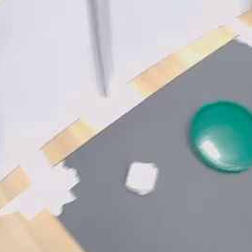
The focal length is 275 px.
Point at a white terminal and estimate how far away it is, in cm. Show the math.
Pixel: (142, 177)
Edge pixels: (126, 174), (156, 181)
Size in the image = sqrt((156 - 126)^2 + (181 - 174)^2) = 31 px
True size: about 2.8 cm
Distance from the camera = focal length * true size / size in the image = 275 * 2.8 / 31 = 24.8 cm
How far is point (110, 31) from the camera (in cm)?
22.8
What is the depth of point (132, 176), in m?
0.25
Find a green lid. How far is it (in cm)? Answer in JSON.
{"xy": [227, 137], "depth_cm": 28.1}
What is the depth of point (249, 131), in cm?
28.4
